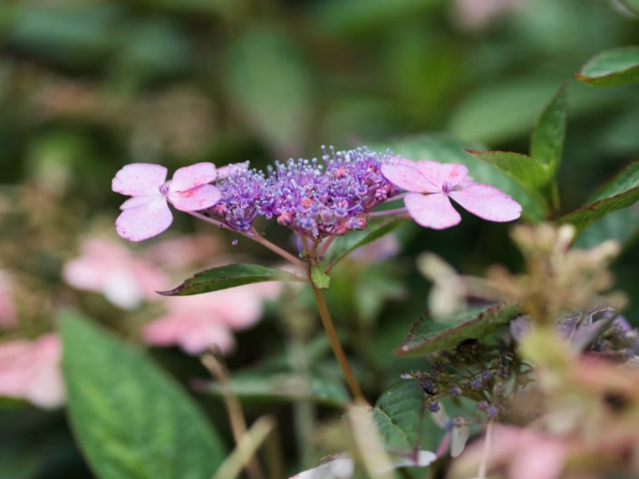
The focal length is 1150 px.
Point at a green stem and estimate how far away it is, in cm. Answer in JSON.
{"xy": [336, 344], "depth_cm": 28.3}
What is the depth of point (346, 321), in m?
0.403
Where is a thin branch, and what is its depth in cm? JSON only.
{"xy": [251, 237], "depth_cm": 27.4}
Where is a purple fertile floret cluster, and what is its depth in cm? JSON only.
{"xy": [307, 193], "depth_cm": 26.6}
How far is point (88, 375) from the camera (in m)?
0.349
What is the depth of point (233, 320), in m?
0.407
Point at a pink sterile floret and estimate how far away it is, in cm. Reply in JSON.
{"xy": [445, 187], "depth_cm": 26.0}
